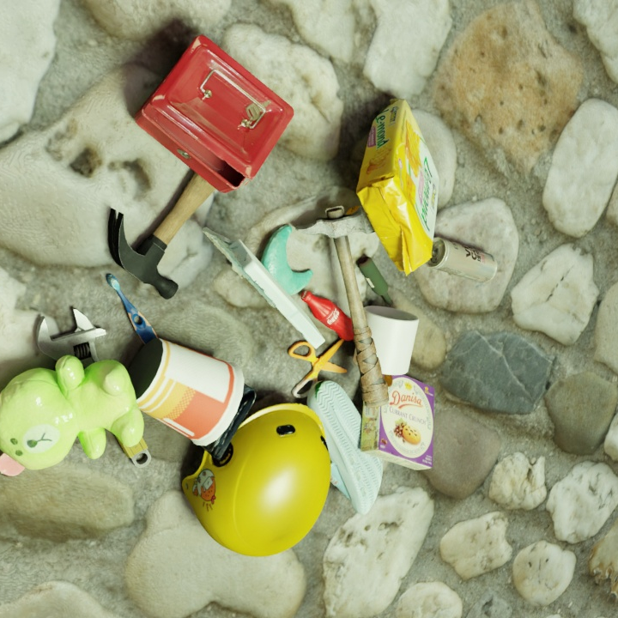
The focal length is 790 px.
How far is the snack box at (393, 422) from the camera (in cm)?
133.0
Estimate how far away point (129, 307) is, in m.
1.054
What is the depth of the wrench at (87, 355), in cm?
106.8
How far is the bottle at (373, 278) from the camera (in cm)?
127.7
